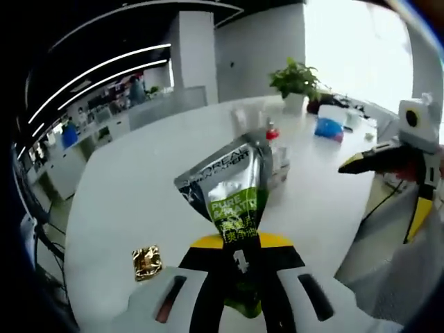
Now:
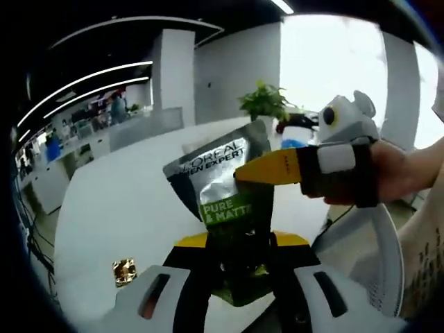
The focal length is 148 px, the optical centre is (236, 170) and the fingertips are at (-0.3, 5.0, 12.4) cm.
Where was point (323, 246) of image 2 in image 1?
[365, 233]
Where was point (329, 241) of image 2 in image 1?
[372, 227]
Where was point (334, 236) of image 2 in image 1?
[378, 222]
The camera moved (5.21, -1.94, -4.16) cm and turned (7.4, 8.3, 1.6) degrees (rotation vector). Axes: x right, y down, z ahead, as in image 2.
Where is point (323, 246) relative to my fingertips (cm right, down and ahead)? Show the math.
Same point in image 1: (365, 233)
Lens distortion: too large to triangulate
Depth by eye ≈ 24.6 cm
Right of the camera ≈ 18.9 cm
Down from the camera ≈ 16.4 cm
From the fingertips = (right, down, depth) − fingertips = (18.9, 16.4, 24.6) − (-0.3, 5.0, 12.4) = (19.2, 11.4, 12.2) cm
Would closing now pinch that exact spot? no
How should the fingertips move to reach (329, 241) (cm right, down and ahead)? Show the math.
Same point in image 1: (372, 227)
Lens distortion: too large to triangulate
Depth by eye ≈ 24.5 cm
Right of the camera ≈ 20.3 cm
Down from the camera ≈ 15.3 cm
From the fingertips = (right, down, depth) − fingertips = (20.3, 15.3, 24.5) − (-0.3, 5.0, 12.4) = (20.6, 10.3, 12.1) cm
Would closing now pinch that exact spot? no
